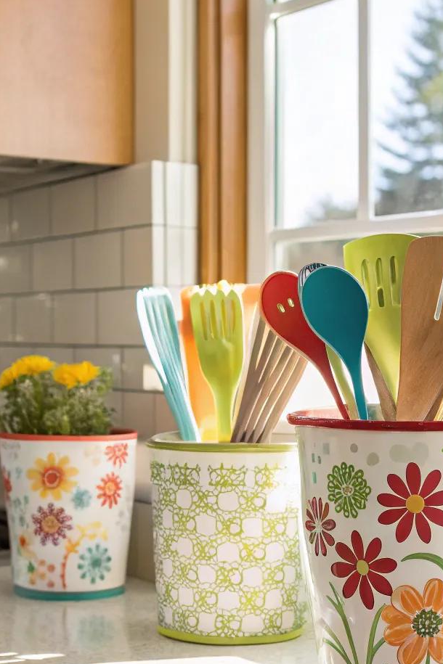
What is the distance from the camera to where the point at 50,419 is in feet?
5.26

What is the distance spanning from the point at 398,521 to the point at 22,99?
106cm

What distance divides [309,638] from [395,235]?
0.53 metres

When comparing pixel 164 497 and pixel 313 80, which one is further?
pixel 313 80

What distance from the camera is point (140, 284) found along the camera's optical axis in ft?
6.16

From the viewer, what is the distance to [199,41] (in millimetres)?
1896

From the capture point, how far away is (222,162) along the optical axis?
6.17ft

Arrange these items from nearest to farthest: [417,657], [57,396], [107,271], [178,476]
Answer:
[417,657] → [178,476] → [57,396] → [107,271]

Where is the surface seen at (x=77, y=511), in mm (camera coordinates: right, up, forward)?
(-200, -250, 1581)

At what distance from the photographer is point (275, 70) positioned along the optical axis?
73.9 inches

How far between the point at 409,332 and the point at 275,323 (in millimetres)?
158

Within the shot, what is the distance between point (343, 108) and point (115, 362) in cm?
56

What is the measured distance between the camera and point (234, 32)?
190cm

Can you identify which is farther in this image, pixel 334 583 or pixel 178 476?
pixel 178 476

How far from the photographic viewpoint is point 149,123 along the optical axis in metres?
1.91

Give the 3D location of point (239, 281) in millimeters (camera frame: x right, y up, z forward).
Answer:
(29, 83, 1879)

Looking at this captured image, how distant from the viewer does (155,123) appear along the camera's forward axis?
1903 millimetres

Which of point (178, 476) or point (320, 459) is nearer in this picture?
point (320, 459)

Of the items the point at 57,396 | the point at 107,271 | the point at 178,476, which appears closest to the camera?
the point at 178,476

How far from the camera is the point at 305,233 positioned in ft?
5.85

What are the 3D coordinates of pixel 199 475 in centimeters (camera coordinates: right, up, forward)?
(-3, -17, 132)

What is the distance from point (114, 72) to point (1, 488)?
85 cm

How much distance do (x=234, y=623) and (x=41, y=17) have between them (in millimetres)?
1034
